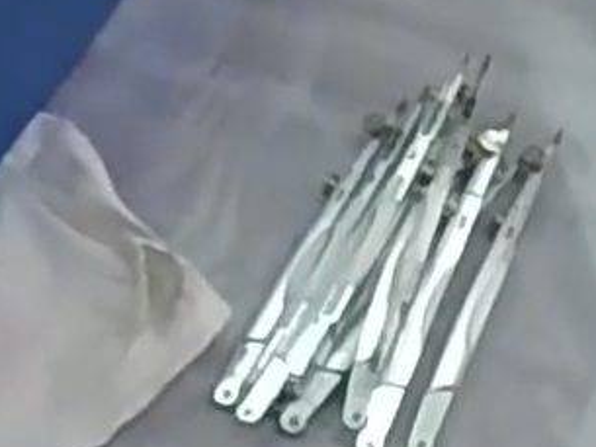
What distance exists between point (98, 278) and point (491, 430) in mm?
112

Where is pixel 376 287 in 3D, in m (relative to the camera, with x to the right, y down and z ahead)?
(0.021, 0.017, 0.365)

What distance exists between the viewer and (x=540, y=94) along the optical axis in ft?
1.329

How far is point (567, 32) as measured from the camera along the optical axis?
0.416 metres

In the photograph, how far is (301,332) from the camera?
363mm

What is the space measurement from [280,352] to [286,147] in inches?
2.99

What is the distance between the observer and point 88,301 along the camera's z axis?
0.370m

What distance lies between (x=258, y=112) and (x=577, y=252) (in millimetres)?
108

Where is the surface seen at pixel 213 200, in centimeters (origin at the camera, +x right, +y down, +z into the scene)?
(-2.4, -0.7, 40.1)

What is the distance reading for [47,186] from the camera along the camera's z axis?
1.301 feet

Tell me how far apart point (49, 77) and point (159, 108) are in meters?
0.034

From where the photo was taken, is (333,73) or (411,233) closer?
(411,233)

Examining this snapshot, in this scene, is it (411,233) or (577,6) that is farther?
(577,6)

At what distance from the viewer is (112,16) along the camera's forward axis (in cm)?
44.9

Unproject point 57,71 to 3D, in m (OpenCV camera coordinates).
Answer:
(-0.073, -0.047, 0.427)

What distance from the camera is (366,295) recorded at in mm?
365

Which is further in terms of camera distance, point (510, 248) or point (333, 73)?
point (333, 73)

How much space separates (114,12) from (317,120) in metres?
0.083

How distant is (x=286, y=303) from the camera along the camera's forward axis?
0.372 metres

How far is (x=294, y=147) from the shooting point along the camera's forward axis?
1.340 ft

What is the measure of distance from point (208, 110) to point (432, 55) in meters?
0.071
